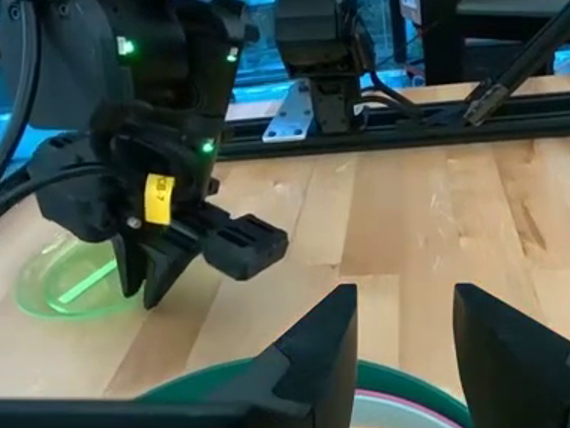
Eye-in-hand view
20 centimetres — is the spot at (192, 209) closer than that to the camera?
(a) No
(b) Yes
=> a
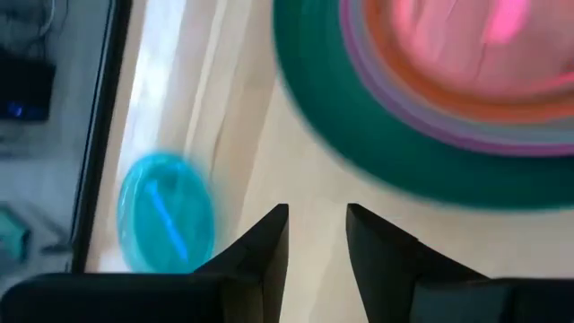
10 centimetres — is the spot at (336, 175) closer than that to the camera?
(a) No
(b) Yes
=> a
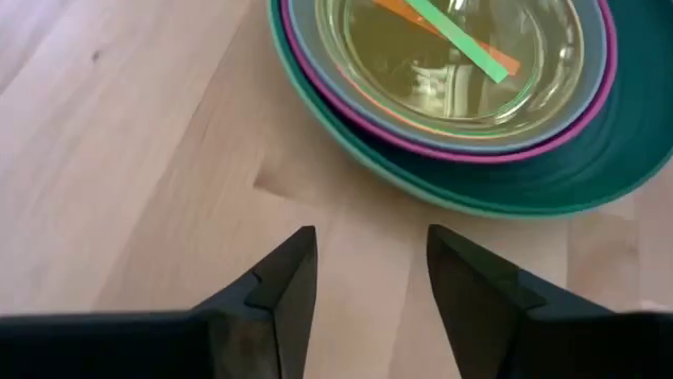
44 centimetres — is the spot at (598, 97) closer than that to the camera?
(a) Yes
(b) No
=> a
